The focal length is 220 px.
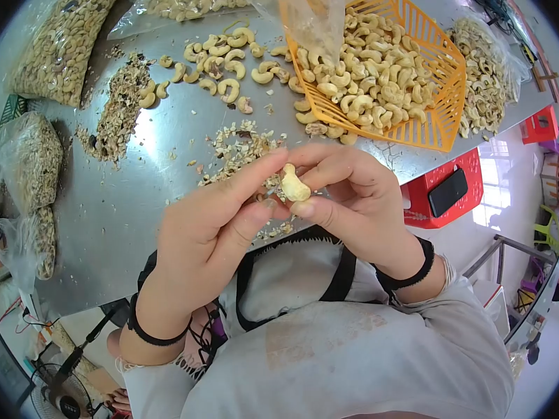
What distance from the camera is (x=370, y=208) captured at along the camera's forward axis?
135 mm

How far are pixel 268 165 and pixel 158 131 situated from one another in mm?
198

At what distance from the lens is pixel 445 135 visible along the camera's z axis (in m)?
0.18

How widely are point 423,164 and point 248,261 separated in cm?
31.1

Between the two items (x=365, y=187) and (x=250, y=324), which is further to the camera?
(x=250, y=324)

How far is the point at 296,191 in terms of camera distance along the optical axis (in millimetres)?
125

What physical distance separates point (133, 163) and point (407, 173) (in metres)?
0.36

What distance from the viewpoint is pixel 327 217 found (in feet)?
0.44

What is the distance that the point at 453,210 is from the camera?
1.559 feet

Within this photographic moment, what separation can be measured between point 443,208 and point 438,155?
1.032 feet

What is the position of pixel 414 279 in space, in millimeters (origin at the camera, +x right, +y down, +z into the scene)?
(142, 73, 185)

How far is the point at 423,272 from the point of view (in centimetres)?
18.0

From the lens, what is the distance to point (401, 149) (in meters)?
0.23

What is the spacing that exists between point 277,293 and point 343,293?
89 millimetres

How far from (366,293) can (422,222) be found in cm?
36.1

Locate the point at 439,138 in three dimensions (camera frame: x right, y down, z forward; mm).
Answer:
(182, -80, 184)

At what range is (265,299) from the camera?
278 mm

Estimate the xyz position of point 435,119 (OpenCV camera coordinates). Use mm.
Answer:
(198, -114, 201)

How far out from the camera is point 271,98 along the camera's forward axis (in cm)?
22.3
